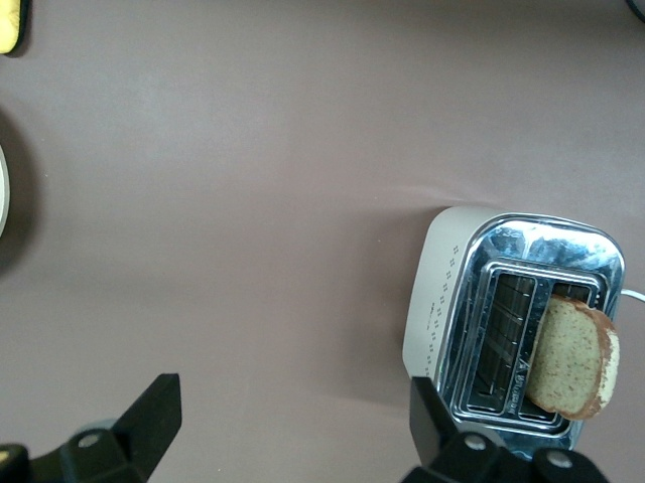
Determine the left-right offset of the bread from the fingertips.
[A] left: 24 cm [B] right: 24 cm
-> [B] right: 24 cm
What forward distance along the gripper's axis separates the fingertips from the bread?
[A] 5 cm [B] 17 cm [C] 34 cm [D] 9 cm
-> [B] 17 cm
